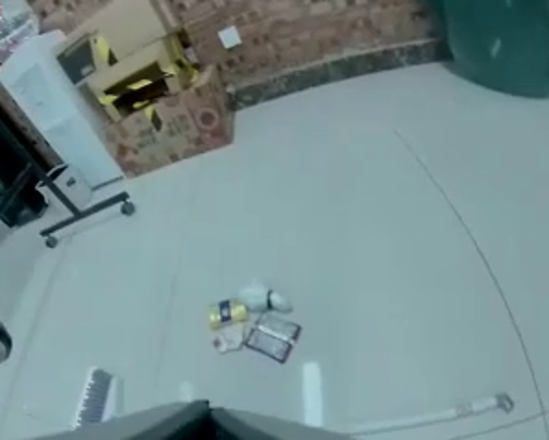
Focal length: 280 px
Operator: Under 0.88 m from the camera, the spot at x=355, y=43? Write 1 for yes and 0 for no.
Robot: 0
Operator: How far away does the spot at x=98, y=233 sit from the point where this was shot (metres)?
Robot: Depth: 1.075 m.
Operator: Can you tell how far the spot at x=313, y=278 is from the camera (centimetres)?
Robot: That's 68.6 cm.
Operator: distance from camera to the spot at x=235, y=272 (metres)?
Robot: Depth: 0.750 m.
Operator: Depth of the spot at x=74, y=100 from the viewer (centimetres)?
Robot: I'd say 108.3 cm.
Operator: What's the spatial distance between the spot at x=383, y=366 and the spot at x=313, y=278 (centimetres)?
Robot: They're about 26.0 cm apart.
